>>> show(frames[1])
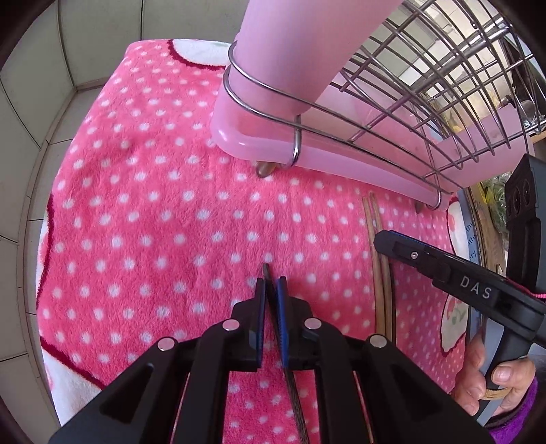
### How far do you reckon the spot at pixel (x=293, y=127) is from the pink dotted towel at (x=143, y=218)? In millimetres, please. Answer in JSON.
{"answer_mm": 104}

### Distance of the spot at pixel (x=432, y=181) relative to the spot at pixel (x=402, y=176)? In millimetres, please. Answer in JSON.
{"answer_mm": 56}

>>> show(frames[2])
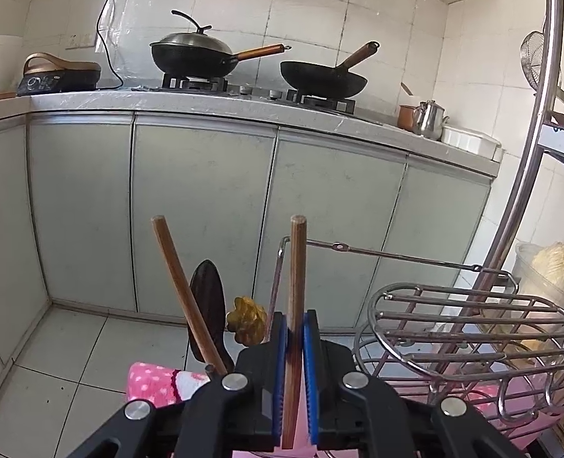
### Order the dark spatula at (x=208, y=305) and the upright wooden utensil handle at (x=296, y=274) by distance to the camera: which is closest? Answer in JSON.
{"answer": "upright wooden utensil handle"}

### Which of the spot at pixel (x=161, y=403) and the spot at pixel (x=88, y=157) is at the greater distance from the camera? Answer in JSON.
{"answer": "spot at pixel (x=88, y=157)"}

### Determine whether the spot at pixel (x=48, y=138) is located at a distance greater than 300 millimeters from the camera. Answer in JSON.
{"answer": true}

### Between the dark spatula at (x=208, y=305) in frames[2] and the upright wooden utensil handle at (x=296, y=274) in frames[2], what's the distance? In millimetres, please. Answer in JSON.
{"answer_mm": 46}

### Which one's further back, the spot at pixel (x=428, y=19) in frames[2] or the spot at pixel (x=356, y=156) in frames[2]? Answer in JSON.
{"answer": "spot at pixel (x=428, y=19) in frames[2]"}

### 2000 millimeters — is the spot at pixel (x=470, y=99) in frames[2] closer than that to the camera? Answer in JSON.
{"answer": true}

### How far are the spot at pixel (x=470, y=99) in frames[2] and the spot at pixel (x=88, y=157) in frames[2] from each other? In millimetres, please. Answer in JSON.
{"answer_mm": 1397}

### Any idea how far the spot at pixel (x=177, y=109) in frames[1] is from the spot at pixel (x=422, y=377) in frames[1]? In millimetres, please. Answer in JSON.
{"answer_mm": 206}

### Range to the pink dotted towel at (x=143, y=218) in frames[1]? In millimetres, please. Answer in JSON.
{"answer_mm": 108}

